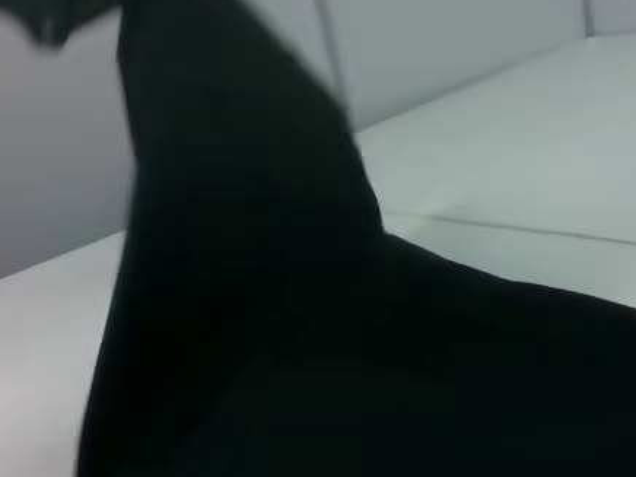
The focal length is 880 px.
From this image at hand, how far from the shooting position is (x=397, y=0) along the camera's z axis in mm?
1009

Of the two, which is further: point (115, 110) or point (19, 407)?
point (115, 110)

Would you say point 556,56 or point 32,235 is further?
point 556,56

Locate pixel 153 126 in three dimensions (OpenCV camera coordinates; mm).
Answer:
(-78, -54, 430)

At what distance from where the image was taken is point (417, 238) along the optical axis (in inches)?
23.60

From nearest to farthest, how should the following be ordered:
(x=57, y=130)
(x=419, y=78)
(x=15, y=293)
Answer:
1. (x=15, y=293)
2. (x=57, y=130)
3. (x=419, y=78)

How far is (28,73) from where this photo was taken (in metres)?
0.857

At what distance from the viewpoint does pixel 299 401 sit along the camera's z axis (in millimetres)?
399

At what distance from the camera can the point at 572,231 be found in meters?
0.542

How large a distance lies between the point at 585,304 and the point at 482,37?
715 mm

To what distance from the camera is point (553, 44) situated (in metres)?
1.137

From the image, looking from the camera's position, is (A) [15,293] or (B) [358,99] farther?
(B) [358,99]

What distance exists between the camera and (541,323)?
0.416 m

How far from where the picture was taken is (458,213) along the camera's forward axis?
2.068ft

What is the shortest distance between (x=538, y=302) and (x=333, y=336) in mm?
104

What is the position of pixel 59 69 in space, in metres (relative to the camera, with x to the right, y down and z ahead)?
(-0.247, -0.162, 0.867)

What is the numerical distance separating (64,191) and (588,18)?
2.312 ft

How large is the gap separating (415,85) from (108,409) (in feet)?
2.319

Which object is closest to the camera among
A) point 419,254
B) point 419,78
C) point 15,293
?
point 419,254

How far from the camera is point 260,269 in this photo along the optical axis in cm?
46.4

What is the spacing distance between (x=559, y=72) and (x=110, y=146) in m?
0.514

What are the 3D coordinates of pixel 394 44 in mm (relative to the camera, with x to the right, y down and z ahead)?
(89, -225, 1020)

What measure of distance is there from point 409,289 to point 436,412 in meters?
0.122
